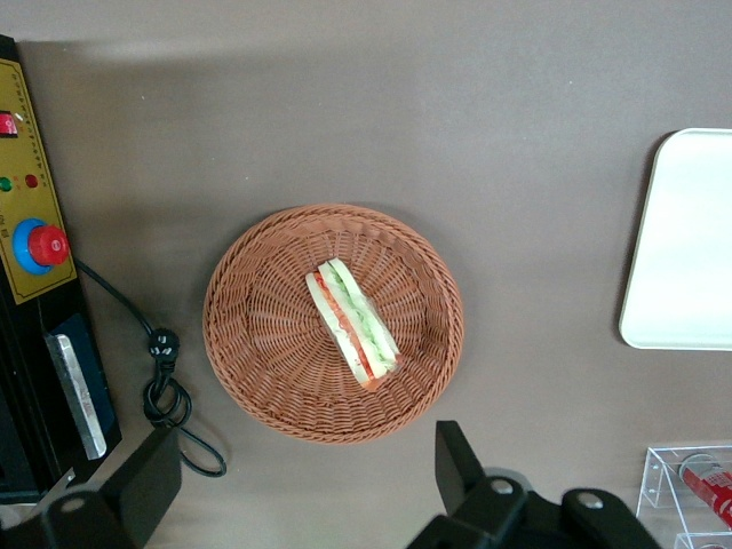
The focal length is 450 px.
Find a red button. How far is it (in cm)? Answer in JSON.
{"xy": [40, 246], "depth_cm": 44.3}
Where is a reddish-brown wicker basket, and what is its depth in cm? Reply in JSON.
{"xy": [263, 343], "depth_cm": 54.7}
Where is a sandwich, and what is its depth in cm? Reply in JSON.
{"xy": [352, 320], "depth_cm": 45.9}
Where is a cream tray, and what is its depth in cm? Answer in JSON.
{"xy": [687, 240], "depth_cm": 52.6}
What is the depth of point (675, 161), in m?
0.50
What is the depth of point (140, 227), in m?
0.52
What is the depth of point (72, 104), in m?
0.48
